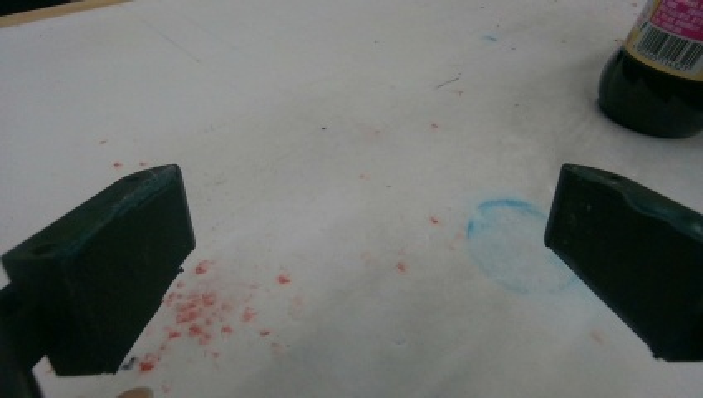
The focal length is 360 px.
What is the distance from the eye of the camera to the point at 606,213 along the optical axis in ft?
0.241

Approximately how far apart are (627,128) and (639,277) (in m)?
0.243

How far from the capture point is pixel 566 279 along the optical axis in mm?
172

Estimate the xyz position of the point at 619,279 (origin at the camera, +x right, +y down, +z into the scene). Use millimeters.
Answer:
(54, 16, 72)

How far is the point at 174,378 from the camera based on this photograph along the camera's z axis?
0.418ft

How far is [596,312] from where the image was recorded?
16.2 cm

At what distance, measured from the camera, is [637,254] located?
0.068 meters

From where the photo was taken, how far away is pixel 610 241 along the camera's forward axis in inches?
2.87

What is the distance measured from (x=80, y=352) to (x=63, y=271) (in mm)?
15

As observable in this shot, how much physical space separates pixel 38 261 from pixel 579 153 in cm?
27.1

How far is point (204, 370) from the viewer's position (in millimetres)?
135

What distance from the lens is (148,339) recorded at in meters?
0.136

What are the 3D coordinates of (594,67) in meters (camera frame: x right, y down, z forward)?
(0.216, -0.118, 0.317)

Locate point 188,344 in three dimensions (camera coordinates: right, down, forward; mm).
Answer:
(-64, 57, 140)

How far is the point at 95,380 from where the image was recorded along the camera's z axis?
0.120 metres
